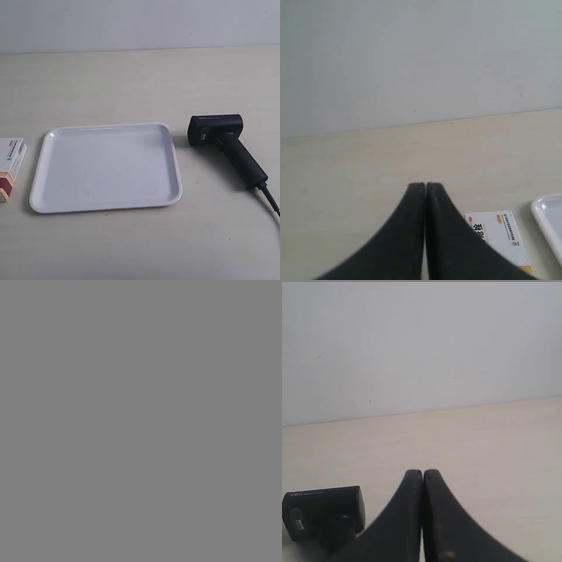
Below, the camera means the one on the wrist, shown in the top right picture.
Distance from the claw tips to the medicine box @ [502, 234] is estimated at 26 cm.
